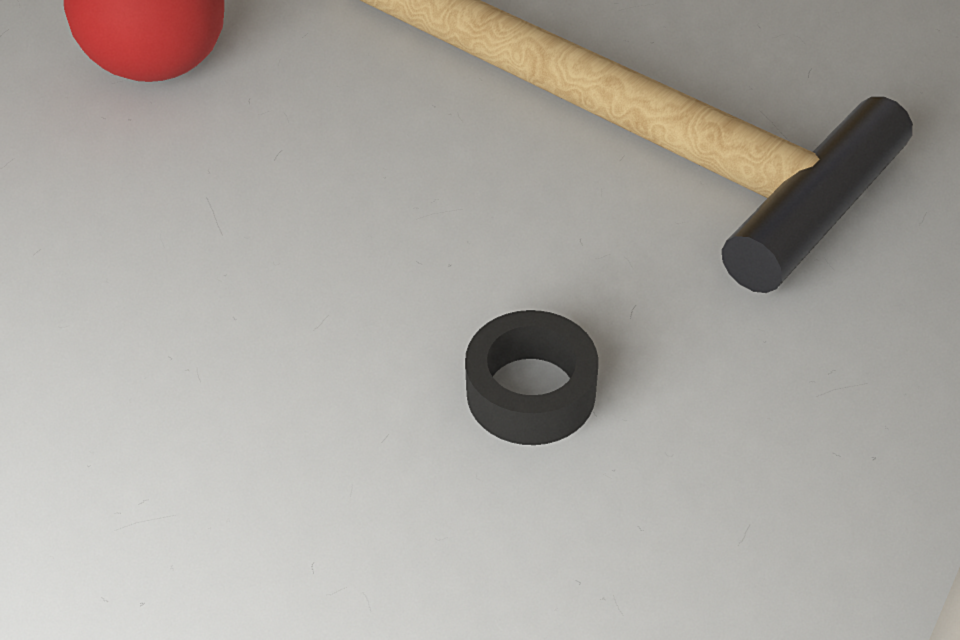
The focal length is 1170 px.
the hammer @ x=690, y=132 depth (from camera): 49.6 centimetres.
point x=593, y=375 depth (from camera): 41.2 centimetres.
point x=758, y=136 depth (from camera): 48.6 centimetres.
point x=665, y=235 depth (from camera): 48.4 centimetres.
